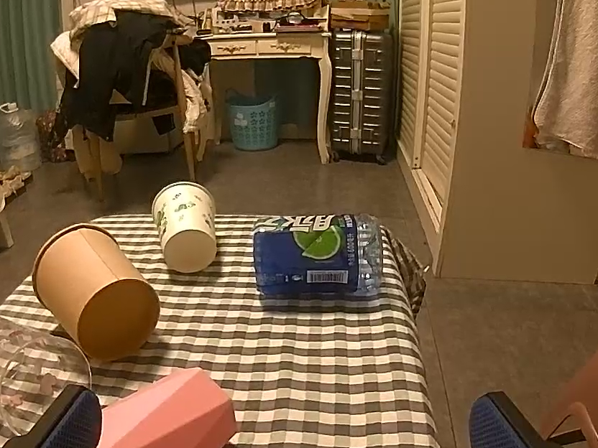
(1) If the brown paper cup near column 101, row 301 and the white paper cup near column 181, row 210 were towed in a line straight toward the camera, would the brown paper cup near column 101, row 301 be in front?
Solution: yes
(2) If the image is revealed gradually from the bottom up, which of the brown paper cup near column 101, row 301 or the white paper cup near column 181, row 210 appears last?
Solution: the white paper cup
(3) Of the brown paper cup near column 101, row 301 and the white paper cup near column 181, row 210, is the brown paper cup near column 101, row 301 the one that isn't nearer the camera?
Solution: no
